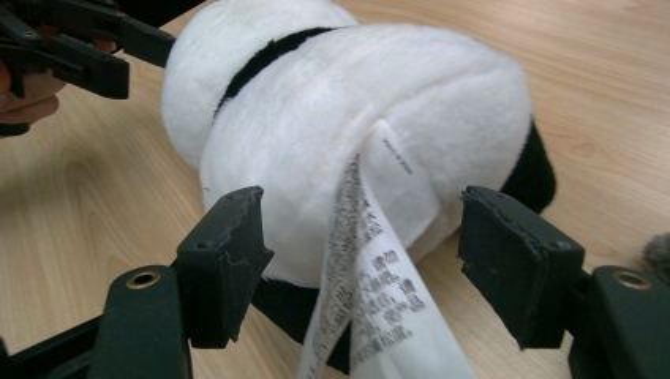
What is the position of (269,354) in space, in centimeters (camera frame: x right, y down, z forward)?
(-3.6, 9.1, 18.8)

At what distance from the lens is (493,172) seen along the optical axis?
0.135m

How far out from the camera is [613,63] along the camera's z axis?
0.851ft

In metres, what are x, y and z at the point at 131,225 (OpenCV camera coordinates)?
(-0.158, 0.028, 0.267)

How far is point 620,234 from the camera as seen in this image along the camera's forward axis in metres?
0.186

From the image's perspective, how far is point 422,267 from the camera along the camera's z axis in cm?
19.9

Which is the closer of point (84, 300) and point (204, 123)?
point (204, 123)

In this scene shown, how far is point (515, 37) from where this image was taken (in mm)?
301

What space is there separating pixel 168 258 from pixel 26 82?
14.4 cm

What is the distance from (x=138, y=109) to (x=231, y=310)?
365 mm

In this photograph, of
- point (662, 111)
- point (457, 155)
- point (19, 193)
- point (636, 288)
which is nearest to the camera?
point (636, 288)

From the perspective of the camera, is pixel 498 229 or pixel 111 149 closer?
pixel 498 229

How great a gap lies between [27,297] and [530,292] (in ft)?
1.055

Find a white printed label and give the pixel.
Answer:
[370,285]

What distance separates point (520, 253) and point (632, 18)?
0.337 metres

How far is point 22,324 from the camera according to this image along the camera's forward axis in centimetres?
23.5

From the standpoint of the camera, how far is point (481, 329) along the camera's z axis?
0.569ft

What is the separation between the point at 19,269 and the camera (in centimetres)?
26.5
